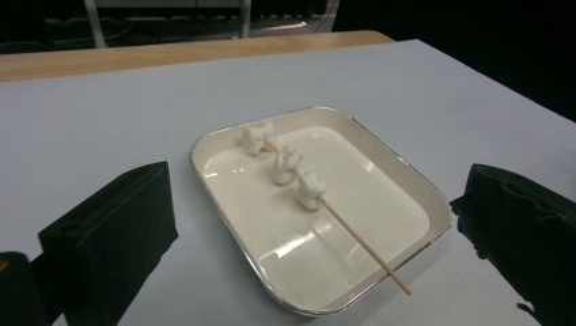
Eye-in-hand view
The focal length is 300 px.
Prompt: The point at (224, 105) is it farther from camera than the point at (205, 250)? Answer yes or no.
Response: yes

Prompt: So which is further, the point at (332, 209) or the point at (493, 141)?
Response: The point at (493, 141) sits farther back.

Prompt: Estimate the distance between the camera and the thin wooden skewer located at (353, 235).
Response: Around 7.2 inches.

